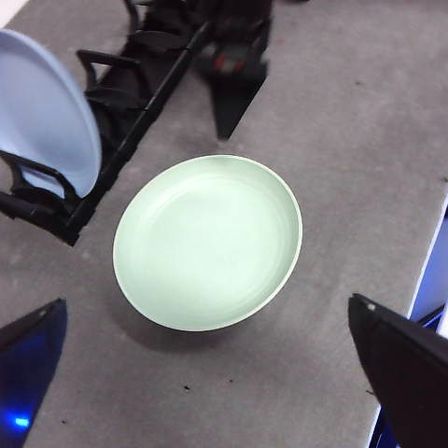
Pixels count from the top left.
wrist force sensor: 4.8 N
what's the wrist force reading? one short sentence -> The wrist force sensor reads 4.8 N.
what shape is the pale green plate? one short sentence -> The pale green plate is round.
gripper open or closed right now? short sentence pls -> The gripper is open.
Width across the green plate located at [206, 243], please. (in mm) -> The span of the green plate located at [206, 243] from edge to edge is 201 millimetres.
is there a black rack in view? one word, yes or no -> Yes
